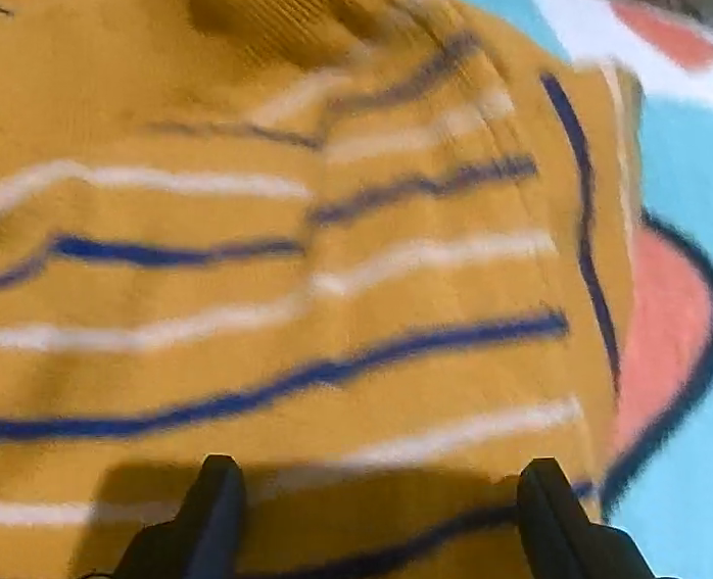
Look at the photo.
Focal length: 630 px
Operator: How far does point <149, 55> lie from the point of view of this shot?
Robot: 17.7 cm.
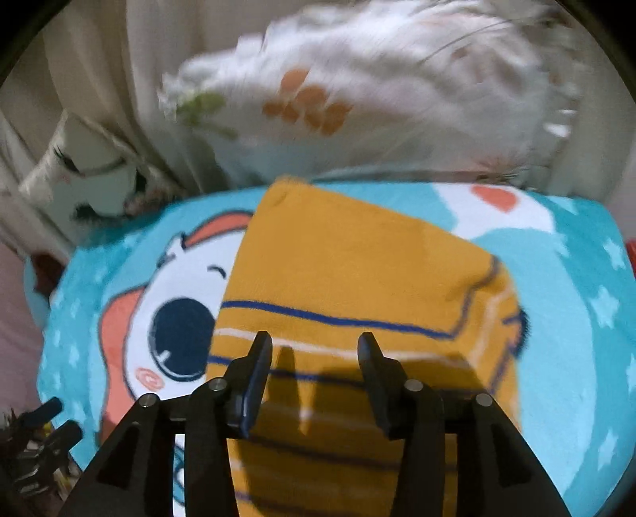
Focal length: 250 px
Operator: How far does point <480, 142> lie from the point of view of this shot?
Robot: 18.2 cm.
